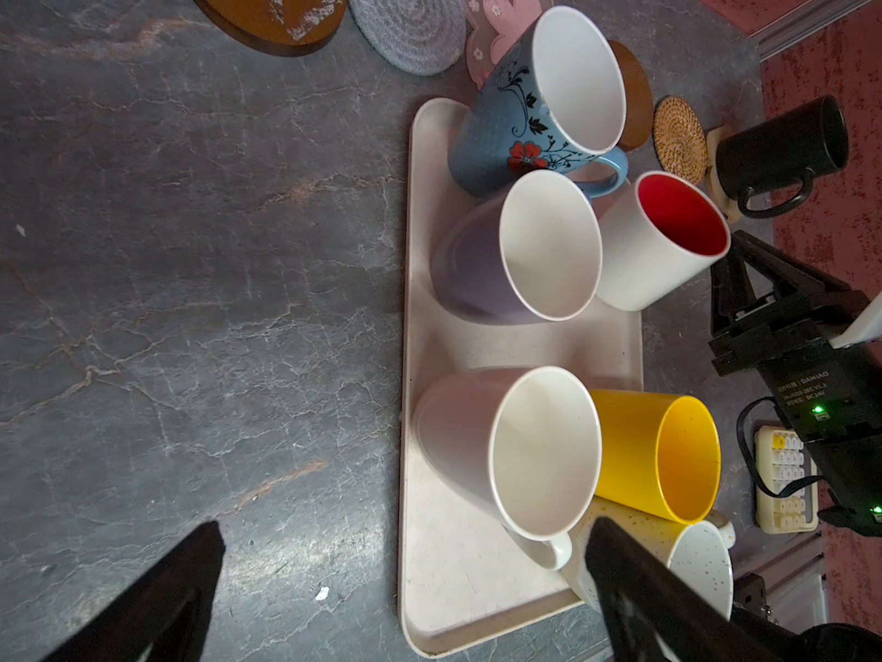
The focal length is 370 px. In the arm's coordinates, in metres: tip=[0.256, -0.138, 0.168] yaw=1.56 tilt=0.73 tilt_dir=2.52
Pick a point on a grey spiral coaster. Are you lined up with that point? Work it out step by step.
Grey spiral coaster: pixel (414, 31)
Where the gripper would land if it went straight down: (291, 440)
Error right in the picture ≈ 0.084 m
Error up in the picture ≈ 0.287 m
Picture right, in the arm's axes = (cos(yaw), sin(yaw)) = (cos(1.56), sin(1.56)) = (0.011, 1.000)
Picture up, in the arm's axes = (-sin(yaw), cos(yaw)) = (-1.000, 0.011)
Move = error right · picture right + error up · picture up = 0.084 · (0.011, 1.000) + 0.287 · (-1.000, 0.011) = (-0.286, 0.087) m
New position = tip + move = (0.256, -0.138) + (-0.286, 0.087) = (-0.030, -0.051) m
Length of the move = √((-0.286)² + 0.087²) = 0.299 m
Lined up (within 0.02 m)? 0.299 ≥ 0.02, so no
